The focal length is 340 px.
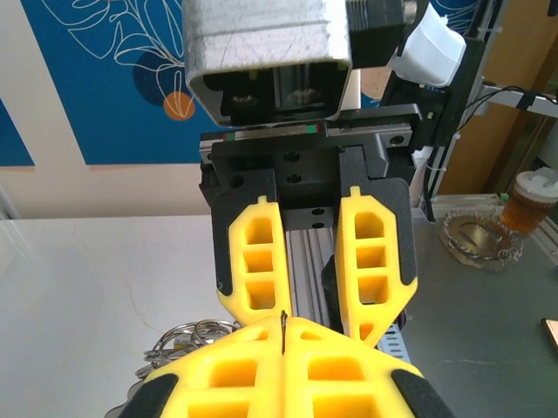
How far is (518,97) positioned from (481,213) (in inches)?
11.83

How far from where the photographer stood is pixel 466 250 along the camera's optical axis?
2.373 feet

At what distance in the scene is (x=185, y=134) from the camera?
72.5cm

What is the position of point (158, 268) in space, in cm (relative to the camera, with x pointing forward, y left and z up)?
(69.4, 24.6, -12.2)

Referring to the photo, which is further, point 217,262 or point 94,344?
point 94,344

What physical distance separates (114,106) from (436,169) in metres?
0.700

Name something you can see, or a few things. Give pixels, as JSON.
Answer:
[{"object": "keyring", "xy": [187, 338]}]

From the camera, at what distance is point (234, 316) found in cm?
12.8

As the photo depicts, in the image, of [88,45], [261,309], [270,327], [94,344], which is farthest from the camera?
[88,45]

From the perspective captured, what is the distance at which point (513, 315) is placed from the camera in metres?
0.615

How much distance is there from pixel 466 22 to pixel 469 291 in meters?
0.499

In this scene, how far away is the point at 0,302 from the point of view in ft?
2.060

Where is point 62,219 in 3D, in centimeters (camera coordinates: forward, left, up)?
(80.9, 51.7, -2.5)

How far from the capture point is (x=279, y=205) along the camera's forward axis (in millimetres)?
142

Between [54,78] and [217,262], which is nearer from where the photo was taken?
[217,262]

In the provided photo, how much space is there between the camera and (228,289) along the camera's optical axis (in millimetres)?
128

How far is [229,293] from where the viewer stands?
0.128m

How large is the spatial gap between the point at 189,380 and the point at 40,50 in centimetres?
75.8
